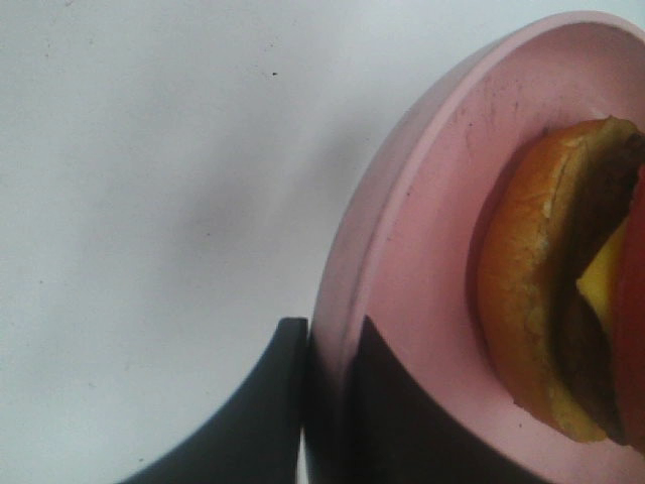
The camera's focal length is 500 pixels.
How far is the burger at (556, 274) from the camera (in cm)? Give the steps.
Real size ≈ 8.3 cm
Edge pixels: (545, 423), (567, 127)
Size in the image = √((567 − 545)² + (423 − 127)²) = 297 px
Depth = focal length × real size / size in the image = 500 × 8.3 / 297 = 14.0 cm
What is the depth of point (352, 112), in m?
0.28
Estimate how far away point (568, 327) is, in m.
0.13
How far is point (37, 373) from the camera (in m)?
0.21
